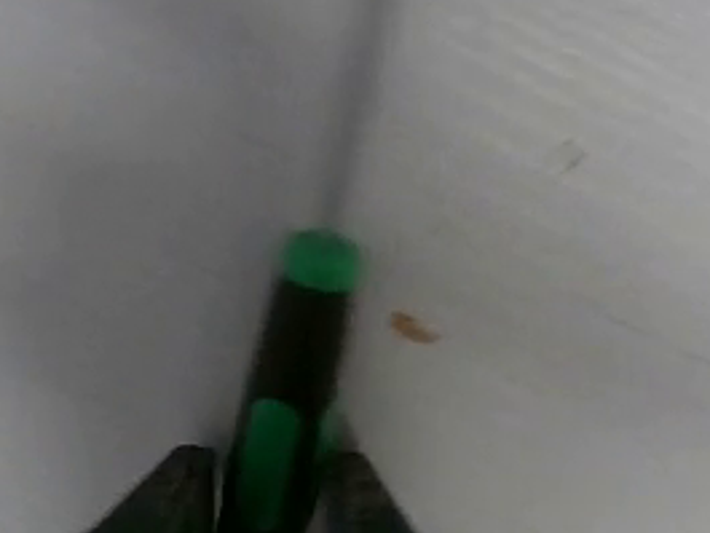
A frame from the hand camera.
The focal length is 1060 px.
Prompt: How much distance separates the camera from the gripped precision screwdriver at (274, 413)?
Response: Roughly 13.8 centimeters from the viewpoint.

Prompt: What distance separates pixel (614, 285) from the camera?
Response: Estimated at 13.0 centimeters.

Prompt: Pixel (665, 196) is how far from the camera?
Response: Approximately 12.4 centimeters.

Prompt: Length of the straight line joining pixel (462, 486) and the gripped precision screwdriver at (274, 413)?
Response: approx 3.0 centimeters

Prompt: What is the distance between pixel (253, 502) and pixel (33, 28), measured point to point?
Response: It's about 6.8 centimeters.

